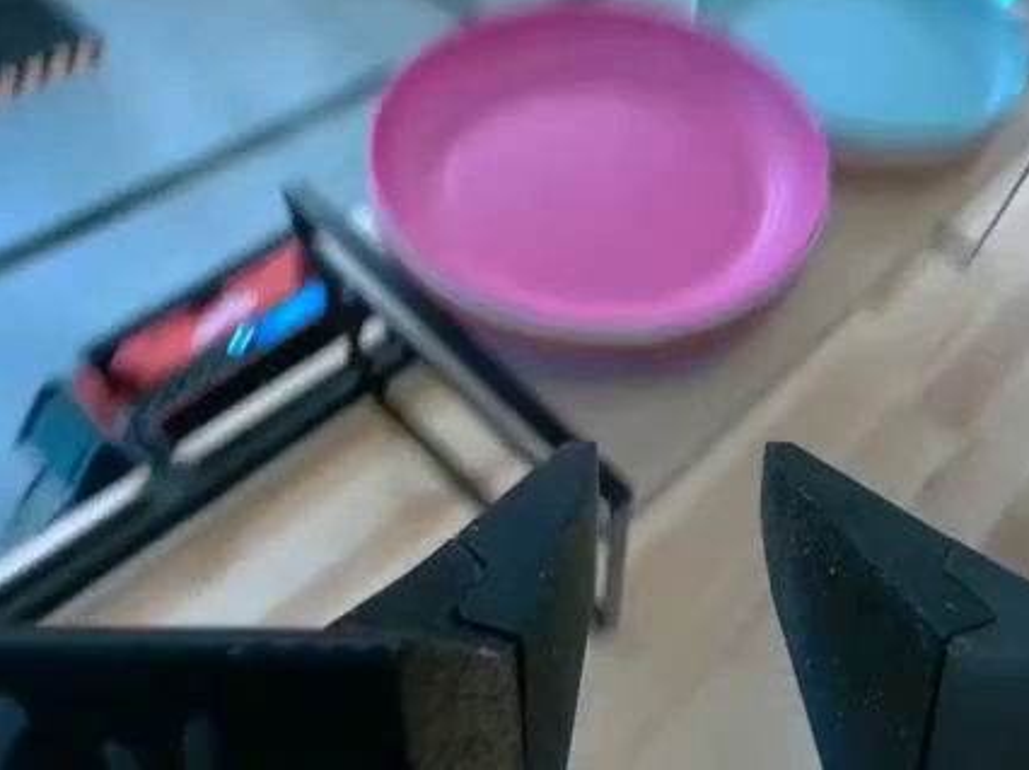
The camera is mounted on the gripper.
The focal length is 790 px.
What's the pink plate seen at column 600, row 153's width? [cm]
18.9
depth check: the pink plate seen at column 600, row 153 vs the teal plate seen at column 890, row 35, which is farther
teal plate
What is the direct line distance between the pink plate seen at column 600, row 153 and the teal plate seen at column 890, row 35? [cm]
20.9
